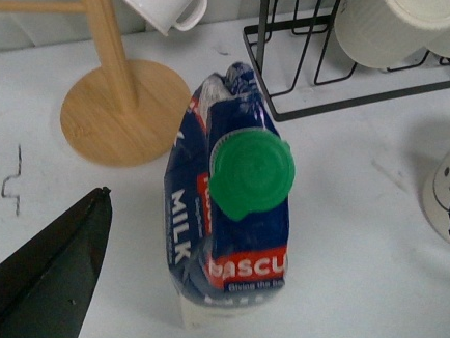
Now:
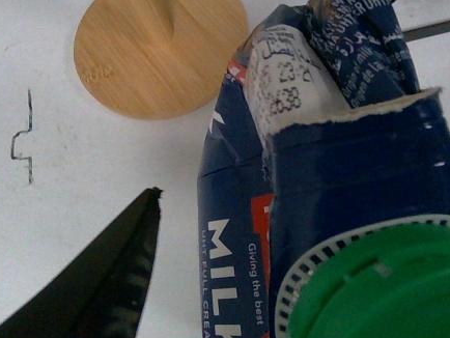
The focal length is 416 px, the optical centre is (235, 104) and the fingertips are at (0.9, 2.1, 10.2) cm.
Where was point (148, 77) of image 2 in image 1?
[118, 136]
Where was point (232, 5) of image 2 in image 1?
[182, 89]
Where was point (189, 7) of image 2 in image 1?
[150, 89]
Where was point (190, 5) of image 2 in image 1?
[151, 88]
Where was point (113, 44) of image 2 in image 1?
[92, 112]
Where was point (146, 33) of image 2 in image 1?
[118, 105]
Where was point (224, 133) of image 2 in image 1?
[183, 143]
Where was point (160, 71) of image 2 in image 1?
[127, 132]
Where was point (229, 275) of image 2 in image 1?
[184, 218]
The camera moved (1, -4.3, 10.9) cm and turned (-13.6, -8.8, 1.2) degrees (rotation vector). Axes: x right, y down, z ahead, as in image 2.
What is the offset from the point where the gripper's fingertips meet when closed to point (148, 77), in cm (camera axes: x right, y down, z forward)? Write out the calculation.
In image 1: (118, 136)
Lens distortion: small
With the camera's turn undone = (118, 136) rotated by (13.6, 8.8, -1.2) degrees = (184, 39)
Shift in y = 39 - 77 = -38 px
Pixels from centre = 39 - 104 = -65 px
Depth = (focal length * move down - pixels from centre * move ahead) / shift = (416 * (-4.3) - (-65) * 10.9) / (-38) = (-1788.8 - (-708.5)) / (-38) = -1080.3 / (-38) = 28.4 cm
Right of the camera = (x - centre x) * depth / focal length = (148 - 235) * 28.4 / 416 = -5.9 cm
Down from the camera = (y - centre y) * depth / focal length = (77 - 104) * 28.4 / 416 = -1.8 cm
Offset = (right, down, depth) - fingertips = (-5.9, -1.8, 28.4) - (0.9, 2.1, 10.2) = (-6.8, -3.9, 18.2) cm
Is that point where the fingertips would close? no
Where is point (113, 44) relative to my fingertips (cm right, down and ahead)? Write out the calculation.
In image 1: (92, 112)
Lens distortion: small
With the camera's turn undone = (92, 112) rotated by (13.6, 8.8, -1.2) degrees = (157, 16)
Shift in x = 157 - 113 = 44 px
Pixels from centre = 157 - 235 = -78 px
Depth = (focal length * move right - pixels from centre * move ahead) / shift = (416 * 1 - (-78) * 10.9) / 44 = (416 - (-850.2)) / 44 = 1266.2 / 44 = 28.8 cm
Right of the camera = (x - centre x) * depth / focal length = (113 - 235) * 28.8 / 416 = -8.4 cm
Down from the camera = (y - centre y) * depth / focal length = (44 - 104) * 28.8 / 416 = -4.2 cm
Offset = (right, down, depth) - fingertips = (-8.4, -4.2, 28.8) - (0.9, 2.1, 10.2) = (-9.3, -6.3, 18.6) cm
Is that point where the fingertips would close? no
